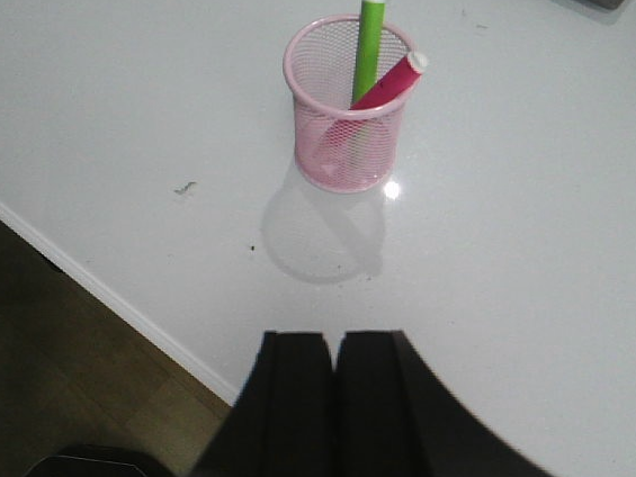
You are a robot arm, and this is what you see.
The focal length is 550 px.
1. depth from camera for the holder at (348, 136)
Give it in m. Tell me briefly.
About 0.366 m.
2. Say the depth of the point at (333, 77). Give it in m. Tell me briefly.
Close to 0.412 m.
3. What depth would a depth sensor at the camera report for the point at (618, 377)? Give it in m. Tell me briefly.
0.366 m from the camera.
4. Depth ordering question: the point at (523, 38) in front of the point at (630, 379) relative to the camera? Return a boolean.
false
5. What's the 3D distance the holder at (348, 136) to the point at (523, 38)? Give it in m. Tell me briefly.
Close to 0.248 m.
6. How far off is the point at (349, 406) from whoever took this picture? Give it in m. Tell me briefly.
0.094 m, roughly.
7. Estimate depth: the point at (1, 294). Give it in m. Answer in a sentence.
I'd estimate 1.233 m.
